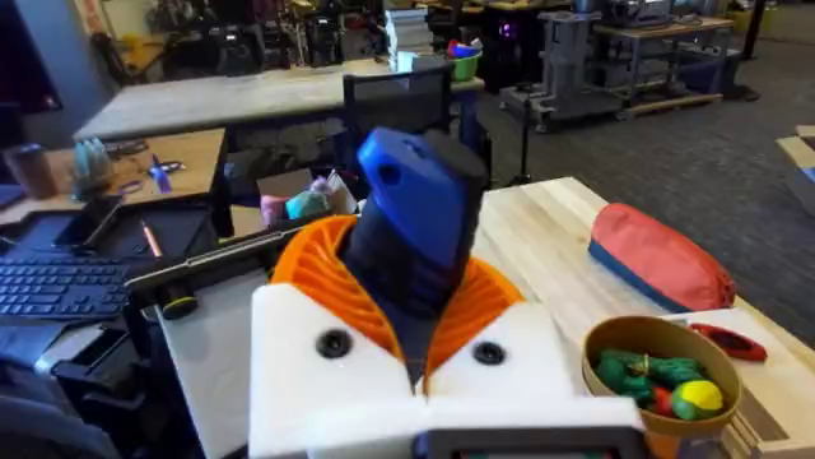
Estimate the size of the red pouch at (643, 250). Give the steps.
Actual size ≈ 22.7 cm
Edges: (596, 219), (728, 307)
Size in pixels = sqrt((728 - 596)^2 + (307 - 219)^2) = 159 px
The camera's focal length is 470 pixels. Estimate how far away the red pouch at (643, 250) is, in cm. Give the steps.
Depth = focal length * actual size / size in pixels = 470 * 22.7 / 159 = 67.1 cm
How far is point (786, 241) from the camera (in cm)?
238.7
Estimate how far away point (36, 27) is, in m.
2.41
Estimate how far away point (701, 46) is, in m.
4.43
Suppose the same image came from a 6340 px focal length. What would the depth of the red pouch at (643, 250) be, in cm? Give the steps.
Depth = focal length * actual size / size in pixels = 6340 * 22.7 / 159 = 905.1 cm
